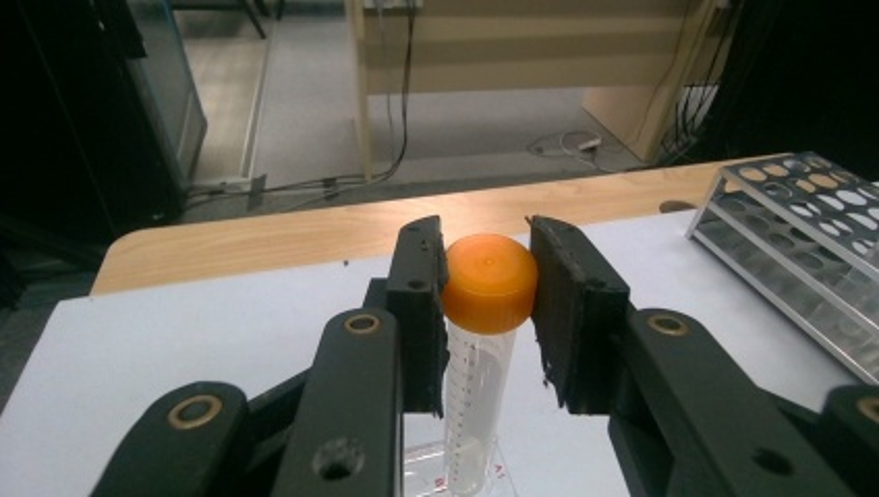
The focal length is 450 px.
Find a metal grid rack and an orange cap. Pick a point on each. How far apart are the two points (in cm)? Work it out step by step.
Metal grid rack: pixel (786, 222), depth ≈ 33.9 cm
Orange cap: pixel (492, 266), depth ≈ 9.3 cm
Gap in the image plane ≈ 25.4 cm
Depth gap = 33.9 - 9.3 = 24.6 cm
Total distance = √(gap in the image plane² + depth gap²) = √(25.4² + 24.6²) = 35.4 cm
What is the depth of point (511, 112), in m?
2.211
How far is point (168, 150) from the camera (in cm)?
130.1
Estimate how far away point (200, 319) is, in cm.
30.8
